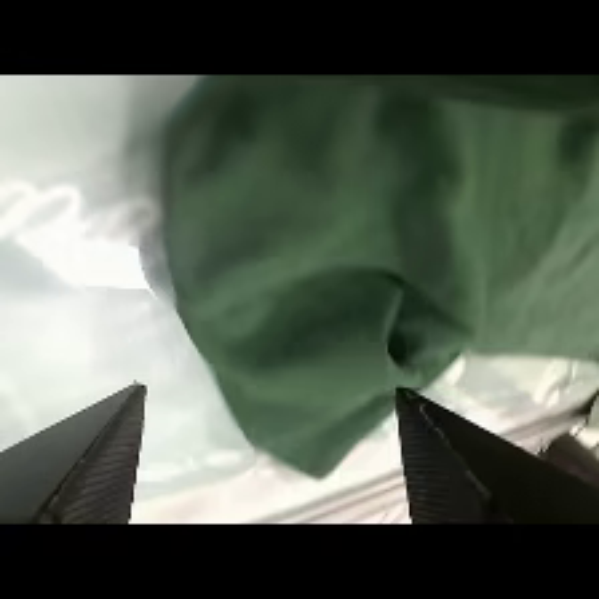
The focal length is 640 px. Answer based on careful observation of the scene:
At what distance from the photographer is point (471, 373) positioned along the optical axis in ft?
1.52

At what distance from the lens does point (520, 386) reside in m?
0.56

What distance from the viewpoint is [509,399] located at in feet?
1.86

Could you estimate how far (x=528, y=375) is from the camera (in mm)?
554

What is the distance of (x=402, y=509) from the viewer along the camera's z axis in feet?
1.93

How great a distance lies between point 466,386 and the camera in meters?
0.48

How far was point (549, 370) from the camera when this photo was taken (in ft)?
1.91

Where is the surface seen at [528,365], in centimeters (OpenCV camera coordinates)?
(20.6, 4.6, 53.2)

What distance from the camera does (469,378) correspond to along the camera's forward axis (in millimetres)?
469

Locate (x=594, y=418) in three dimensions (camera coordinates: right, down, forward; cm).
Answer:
(40.2, 13.9, 81.8)

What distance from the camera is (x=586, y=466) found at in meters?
0.71
